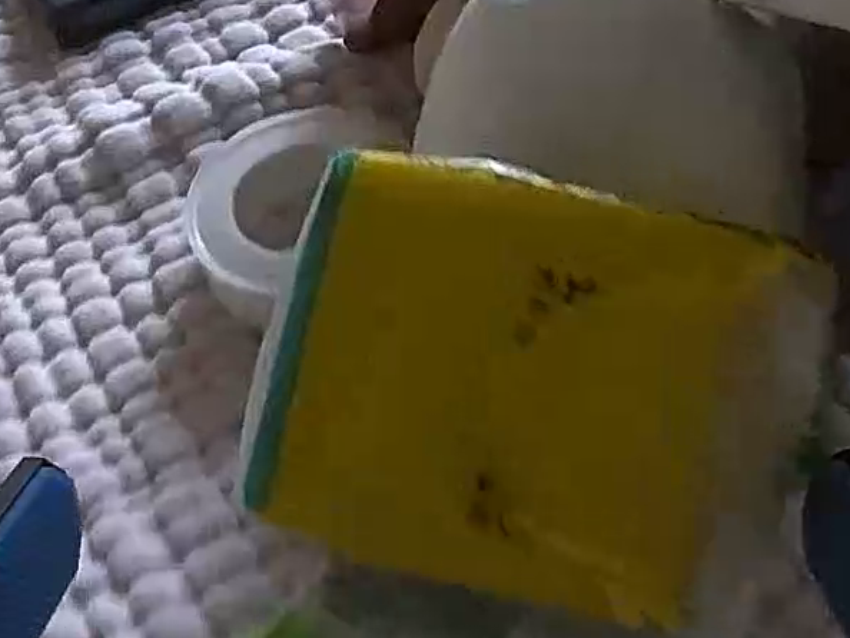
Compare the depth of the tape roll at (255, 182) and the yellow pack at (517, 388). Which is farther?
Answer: The tape roll.
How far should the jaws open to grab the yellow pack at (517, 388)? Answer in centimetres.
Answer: 7.2 centimetres.
